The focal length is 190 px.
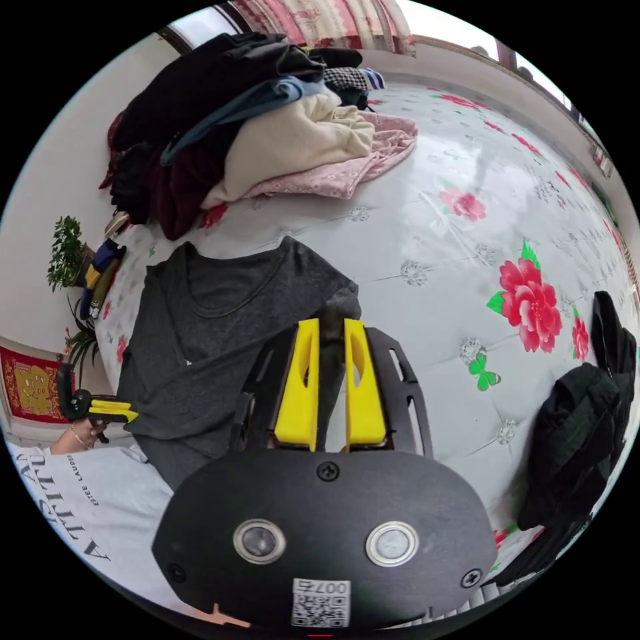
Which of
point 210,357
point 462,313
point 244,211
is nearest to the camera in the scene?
point 462,313

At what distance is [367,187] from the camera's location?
0.953ft

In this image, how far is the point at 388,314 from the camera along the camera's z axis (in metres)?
0.238

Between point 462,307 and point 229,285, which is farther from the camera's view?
point 229,285

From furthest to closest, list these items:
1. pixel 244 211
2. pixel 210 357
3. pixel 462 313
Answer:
pixel 244 211
pixel 210 357
pixel 462 313

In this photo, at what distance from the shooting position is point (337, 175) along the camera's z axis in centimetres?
26.1

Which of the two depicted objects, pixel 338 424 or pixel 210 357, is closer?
pixel 338 424

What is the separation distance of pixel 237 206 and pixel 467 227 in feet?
1.594

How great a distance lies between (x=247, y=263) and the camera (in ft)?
1.011

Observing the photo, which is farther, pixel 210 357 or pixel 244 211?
pixel 244 211

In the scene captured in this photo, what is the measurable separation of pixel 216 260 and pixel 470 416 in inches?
19.97

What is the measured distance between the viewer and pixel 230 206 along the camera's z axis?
0.379 m

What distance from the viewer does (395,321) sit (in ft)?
0.768

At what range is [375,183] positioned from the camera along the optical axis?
0.950ft

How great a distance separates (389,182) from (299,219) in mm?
193

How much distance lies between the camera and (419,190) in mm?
266

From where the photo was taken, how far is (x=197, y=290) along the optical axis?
1.065 ft

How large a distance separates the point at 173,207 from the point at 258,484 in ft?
2.085

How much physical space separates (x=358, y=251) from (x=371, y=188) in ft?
0.500

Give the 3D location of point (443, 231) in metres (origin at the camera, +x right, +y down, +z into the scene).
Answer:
(0.198, -0.153, 0.242)

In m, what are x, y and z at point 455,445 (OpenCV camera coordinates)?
(0.178, 0.158, 0.180)

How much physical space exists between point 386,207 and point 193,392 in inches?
18.21

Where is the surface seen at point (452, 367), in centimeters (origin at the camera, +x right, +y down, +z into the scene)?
(17.0, 5.3, 20.4)
